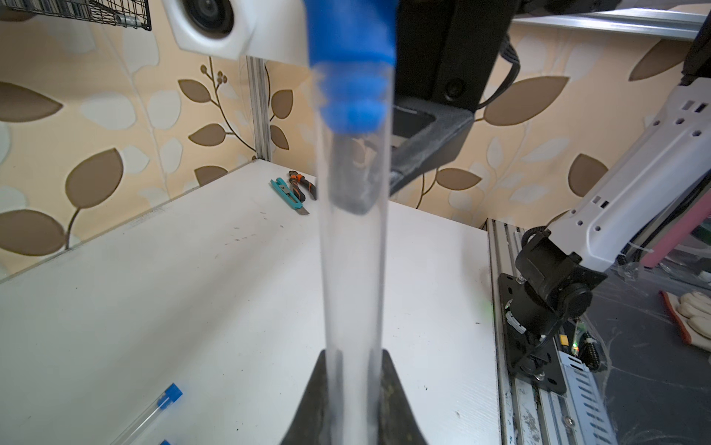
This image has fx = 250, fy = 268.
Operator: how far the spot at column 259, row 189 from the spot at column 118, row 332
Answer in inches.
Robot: 15.5 inches
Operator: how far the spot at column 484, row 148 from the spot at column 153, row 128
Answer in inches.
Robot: 29.1 inches
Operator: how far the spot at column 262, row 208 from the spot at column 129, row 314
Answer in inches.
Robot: 11.6 inches
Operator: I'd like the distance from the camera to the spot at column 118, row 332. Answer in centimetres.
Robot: 32.7 centimetres
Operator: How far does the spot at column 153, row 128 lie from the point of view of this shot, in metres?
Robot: 0.521 metres
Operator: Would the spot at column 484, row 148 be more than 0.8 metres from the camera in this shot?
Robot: no
